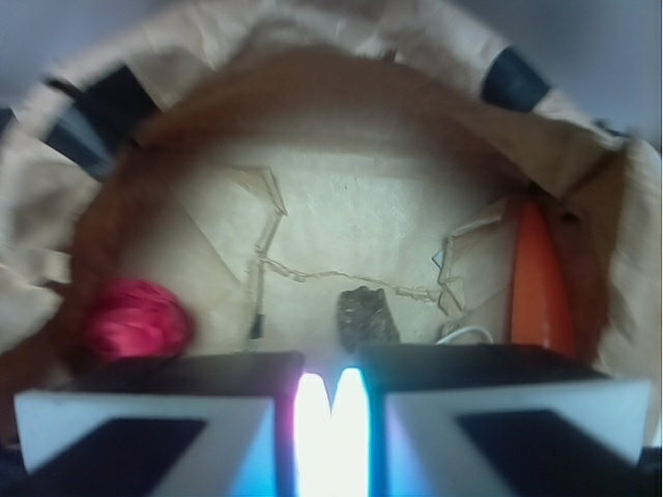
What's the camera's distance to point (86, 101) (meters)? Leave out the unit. 0.111
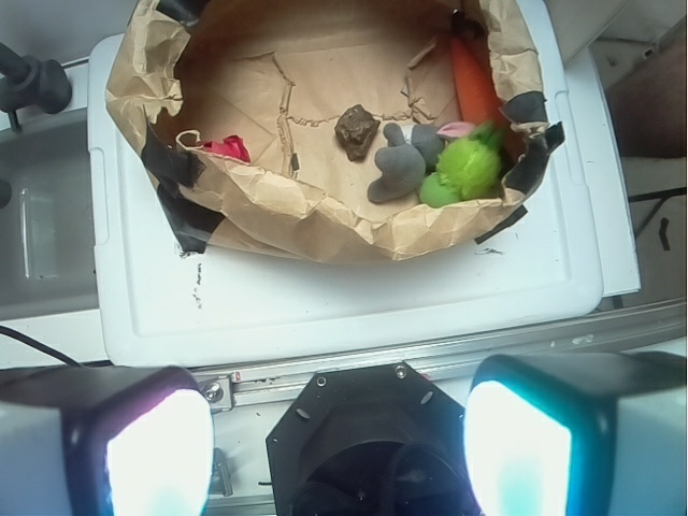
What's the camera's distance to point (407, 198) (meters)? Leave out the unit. 0.280
